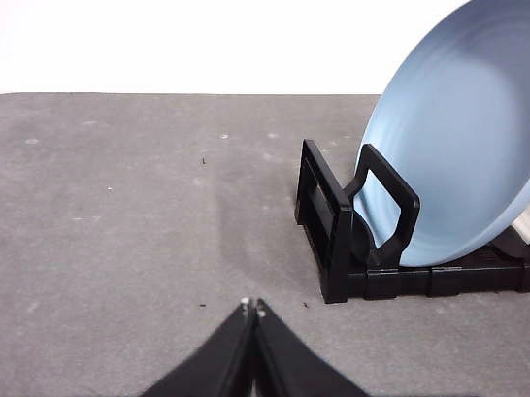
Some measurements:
The plate near (462, 121) is the target. How far do I shift sideways and vertically to align in inches?
right by 6.3 in, up by 1.1 in

Does the TCP fall short of the plate near (462, 121) after 5 in along its heading? True or false?
true

